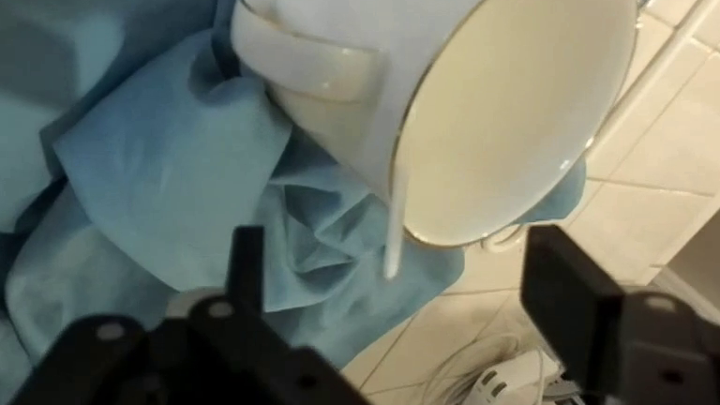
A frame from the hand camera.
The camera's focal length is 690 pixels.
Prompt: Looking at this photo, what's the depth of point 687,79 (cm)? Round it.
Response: 48 centimetres.

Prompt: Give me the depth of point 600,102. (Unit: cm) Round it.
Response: 22 centimetres.

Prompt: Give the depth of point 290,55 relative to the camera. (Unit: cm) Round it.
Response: 15 centimetres.

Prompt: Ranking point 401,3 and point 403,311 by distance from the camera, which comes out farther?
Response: Point 403,311.

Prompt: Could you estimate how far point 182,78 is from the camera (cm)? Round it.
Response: 20 centimetres.

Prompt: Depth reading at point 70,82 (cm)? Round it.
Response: 20 centimetres.

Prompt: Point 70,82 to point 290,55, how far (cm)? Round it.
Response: 9 centimetres.

